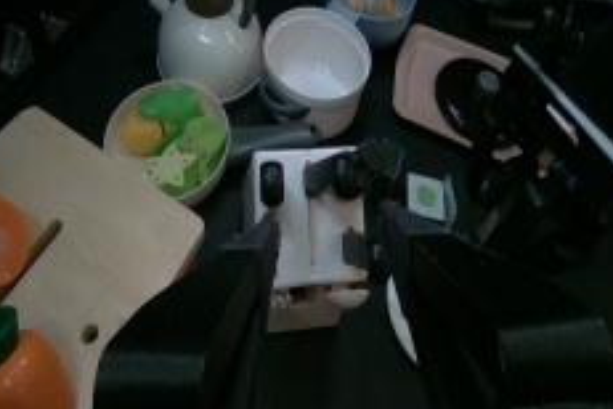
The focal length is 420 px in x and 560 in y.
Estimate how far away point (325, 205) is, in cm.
25.5
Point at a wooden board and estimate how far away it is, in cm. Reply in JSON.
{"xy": [118, 240], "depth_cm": 23.8}
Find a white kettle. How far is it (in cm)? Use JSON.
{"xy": [210, 38], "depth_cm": 42.2}
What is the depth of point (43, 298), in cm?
21.7
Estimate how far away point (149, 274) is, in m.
0.230
